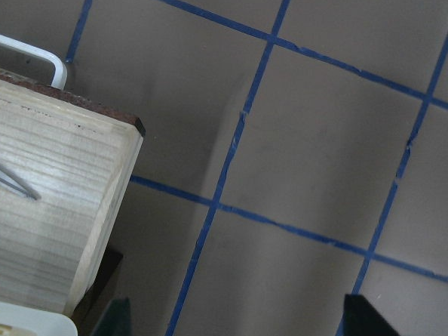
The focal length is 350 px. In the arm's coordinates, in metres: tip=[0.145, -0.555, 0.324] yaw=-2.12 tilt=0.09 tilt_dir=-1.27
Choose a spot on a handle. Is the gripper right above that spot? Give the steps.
Handle: at (59, 78)
Going straight down, the gripper lands at: (204, 213)
Error right in the image ≈ -0.140 m
Error up in the image ≈ 0.151 m
Image right, in the arm's axes = (cos(yaw), sin(yaw)) = (cos(-2.12), sin(-2.12)) = (-0.522, -0.853)
Image up, in the arm's axes = (-sin(yaw), cos(yaw)) = (0.853, -0.522)
Move = error right × image right + error up × image up = -0.140 × (-0.522, -0.853) + 0.151 × (0.853, -0.522) = (0.202, 0.041) m
New position = tip + move = (0.145, -0.555) + (0.202, 0.041) = (0.347, -0.514) m
Length of the move = √(0.202² + 0.041²) = 0.206 m
Lined up (within 0.02 m)? 0.206 ≥ 0.02, so no
